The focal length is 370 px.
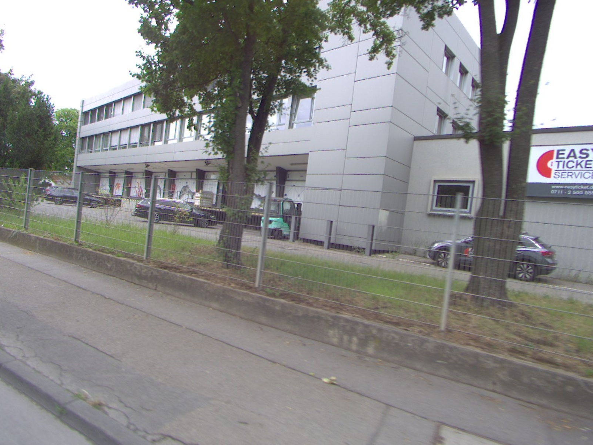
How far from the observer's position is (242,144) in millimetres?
6176

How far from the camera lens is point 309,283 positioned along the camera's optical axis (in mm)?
5477

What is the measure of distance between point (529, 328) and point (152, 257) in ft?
19.9

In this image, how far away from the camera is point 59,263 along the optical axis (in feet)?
24.3

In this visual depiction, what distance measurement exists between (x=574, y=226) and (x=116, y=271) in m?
15.3

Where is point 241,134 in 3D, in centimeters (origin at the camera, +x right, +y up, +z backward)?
(-94, 142, -616)

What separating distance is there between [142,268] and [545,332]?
5.85 metres

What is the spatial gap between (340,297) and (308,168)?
14.3 metres

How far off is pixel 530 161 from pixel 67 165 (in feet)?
240

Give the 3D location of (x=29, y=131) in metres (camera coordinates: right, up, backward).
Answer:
(-9.57, 3.13, -12.83)

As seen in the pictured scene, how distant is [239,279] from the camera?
216 inches

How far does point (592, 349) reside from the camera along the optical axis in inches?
152

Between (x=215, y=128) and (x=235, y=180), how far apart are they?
875 millimetres

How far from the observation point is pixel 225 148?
603cm

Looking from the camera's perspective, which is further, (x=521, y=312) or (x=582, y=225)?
(x=582, y=225)

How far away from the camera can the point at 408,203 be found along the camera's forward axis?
701 inches

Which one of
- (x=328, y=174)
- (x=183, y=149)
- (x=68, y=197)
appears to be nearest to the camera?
(x=68, y=197)

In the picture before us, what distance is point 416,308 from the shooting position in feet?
15.8

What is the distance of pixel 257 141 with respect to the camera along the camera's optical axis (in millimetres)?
8126

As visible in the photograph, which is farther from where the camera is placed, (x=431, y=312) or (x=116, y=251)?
(x=116, y=251)

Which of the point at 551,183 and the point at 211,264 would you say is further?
the point at 551,183

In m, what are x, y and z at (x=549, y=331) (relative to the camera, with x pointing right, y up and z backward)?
(2.99, -1.24, -4.42)

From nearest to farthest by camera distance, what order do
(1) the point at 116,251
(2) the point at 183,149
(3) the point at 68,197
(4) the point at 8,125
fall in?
(1) the point at 116,251 < (3) the point at 68,197 < (4) the point at 8,125 < (2) the point at 183,149
